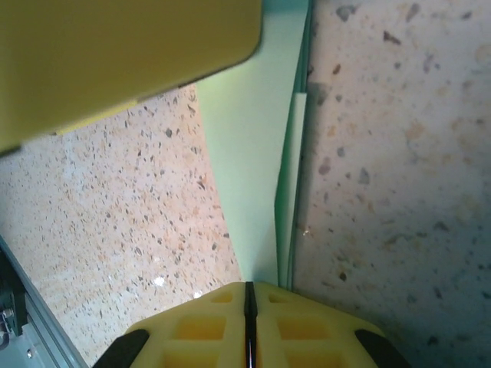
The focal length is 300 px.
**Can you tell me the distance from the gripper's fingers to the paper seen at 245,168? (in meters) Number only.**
0.04

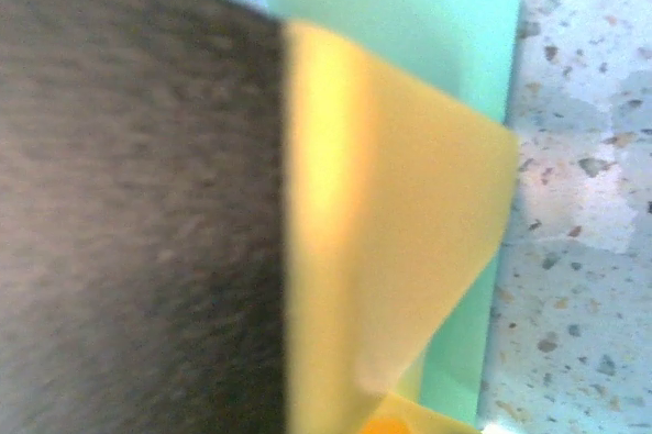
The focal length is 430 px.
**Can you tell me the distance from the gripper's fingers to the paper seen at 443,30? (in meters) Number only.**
0.08

